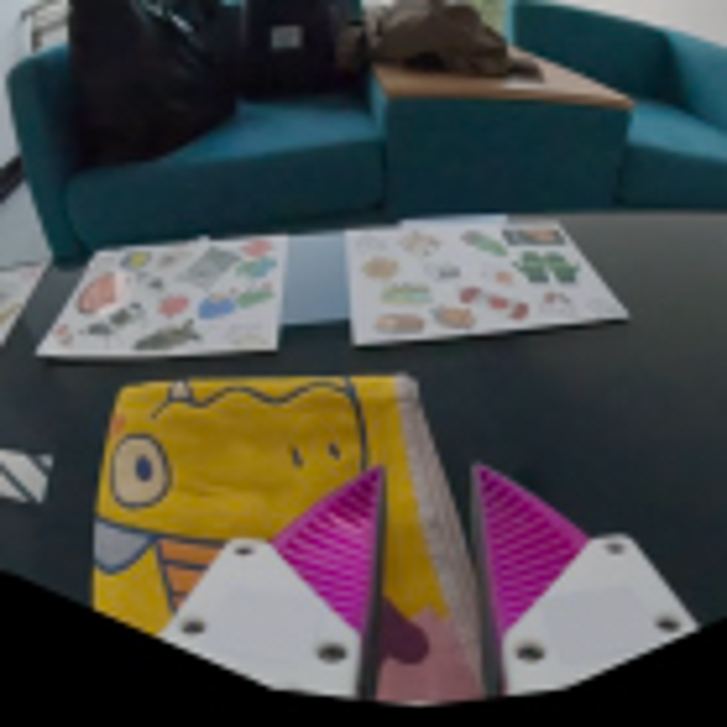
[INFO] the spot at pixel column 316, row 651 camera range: 7 cm
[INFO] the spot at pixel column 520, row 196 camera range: 74 cm
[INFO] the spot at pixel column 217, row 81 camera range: 76 cm
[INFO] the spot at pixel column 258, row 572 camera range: 10 cm
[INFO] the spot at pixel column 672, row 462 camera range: 22 cm
